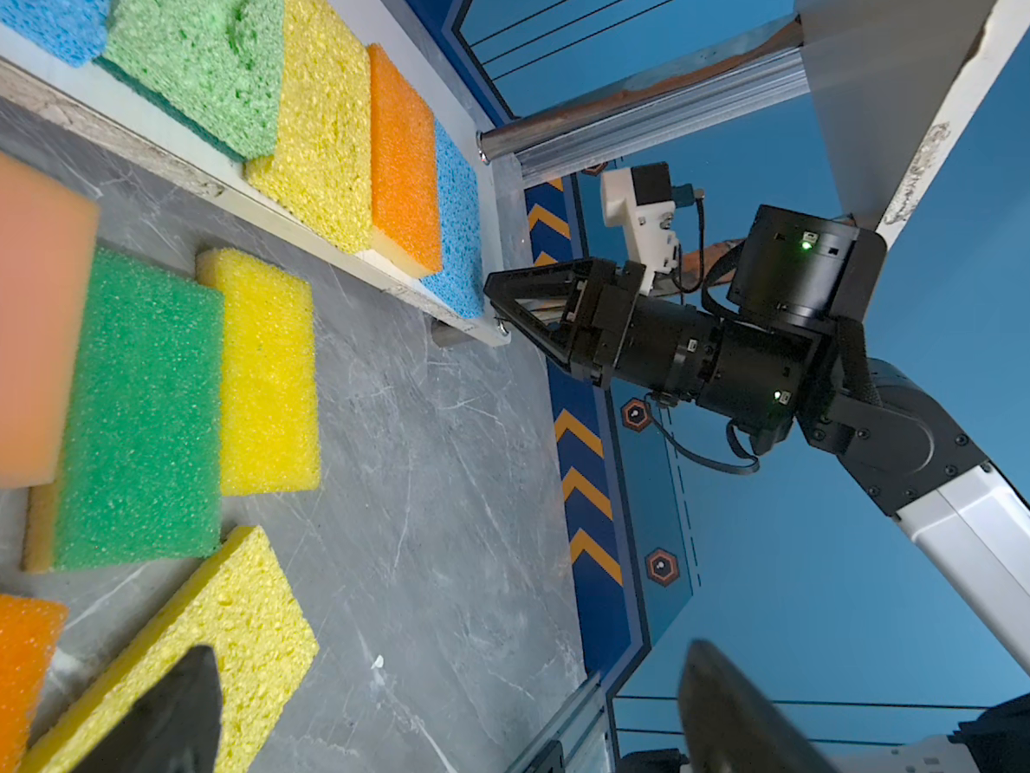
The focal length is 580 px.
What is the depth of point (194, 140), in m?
0.229
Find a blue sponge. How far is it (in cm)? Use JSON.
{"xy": [454, 282], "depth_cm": 39.5}
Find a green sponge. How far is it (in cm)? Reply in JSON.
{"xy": [131, 499], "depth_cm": 22.7}
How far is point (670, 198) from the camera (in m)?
0.401
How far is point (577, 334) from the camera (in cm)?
37.8
